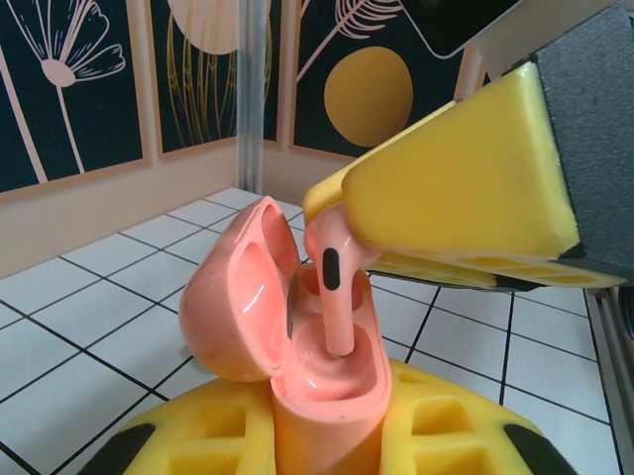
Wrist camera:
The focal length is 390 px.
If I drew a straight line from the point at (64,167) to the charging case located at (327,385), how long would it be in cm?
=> 60.0
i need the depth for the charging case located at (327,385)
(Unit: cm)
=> 7.0
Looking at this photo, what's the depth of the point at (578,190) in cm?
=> 6.6
